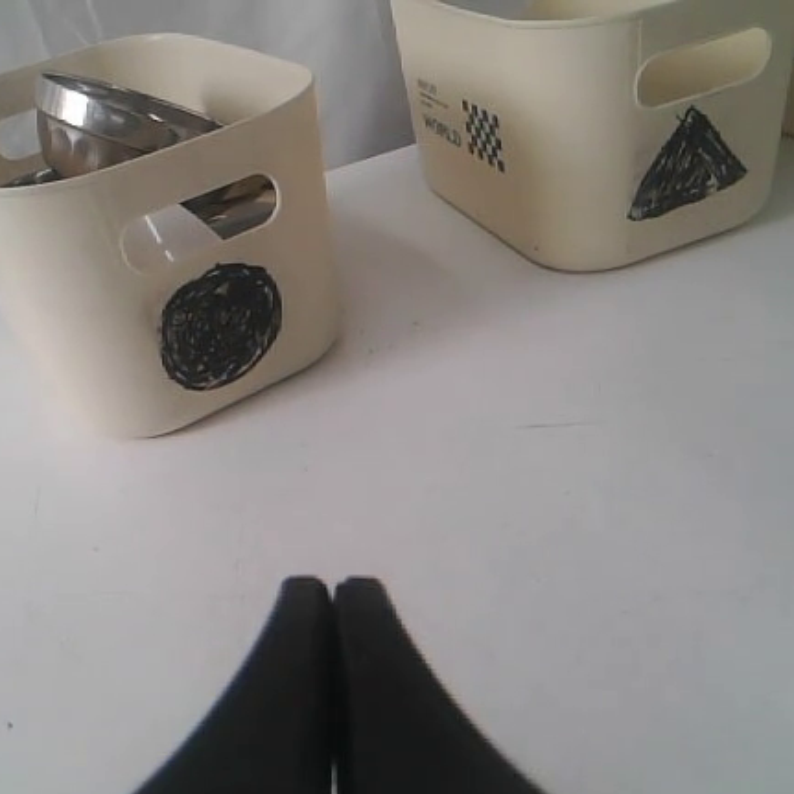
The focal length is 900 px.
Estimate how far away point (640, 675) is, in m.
0.30
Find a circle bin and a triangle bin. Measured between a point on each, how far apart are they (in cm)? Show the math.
Circle bin: pixel (142, 229), depth ≈ 42.6 cm
Triangle bin: pixel (599, 111), depth ≈ 45.7 cm
Difference across the image ≈ 23.2 cm
Depth difference = 45.7 − 42.6 = 3.1 cm
Distance = √(difference across the image² + depth difference²) = √(23.2² + 3.1²) = 23.4 cm
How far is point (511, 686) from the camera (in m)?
0.30
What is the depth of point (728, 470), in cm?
37.1
